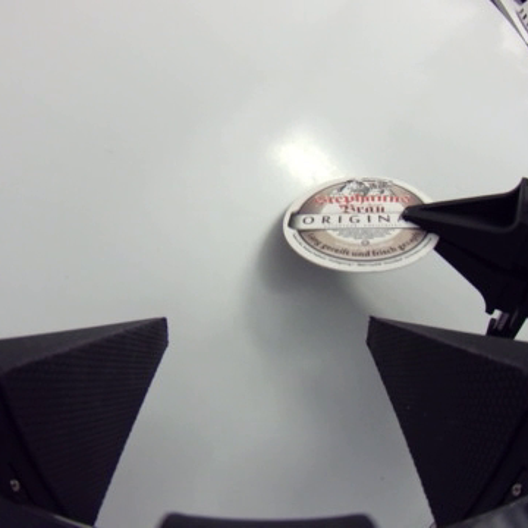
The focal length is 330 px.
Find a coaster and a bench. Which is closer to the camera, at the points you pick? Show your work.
Coaster: at (357, 231), depth ≈ 19.3 cm
Bench: at (106, 147), depth ≈ 21.4 cm
Depths: 19.3 < 21.4
Answer: coaster
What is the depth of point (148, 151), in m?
0.222
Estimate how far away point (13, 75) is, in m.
0.201
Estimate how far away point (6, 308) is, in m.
0.171
